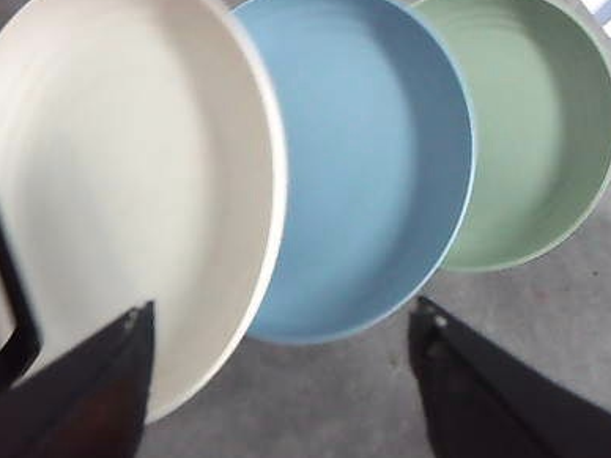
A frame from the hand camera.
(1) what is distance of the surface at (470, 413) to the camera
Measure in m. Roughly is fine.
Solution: 0.11 m
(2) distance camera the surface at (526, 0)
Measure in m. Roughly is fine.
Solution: 0.47 m
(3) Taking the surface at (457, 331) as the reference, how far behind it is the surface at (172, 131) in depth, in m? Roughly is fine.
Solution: 0.20 m
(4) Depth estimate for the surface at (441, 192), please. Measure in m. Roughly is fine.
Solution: 0.36 m
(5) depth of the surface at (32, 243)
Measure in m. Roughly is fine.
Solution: 0.35 m
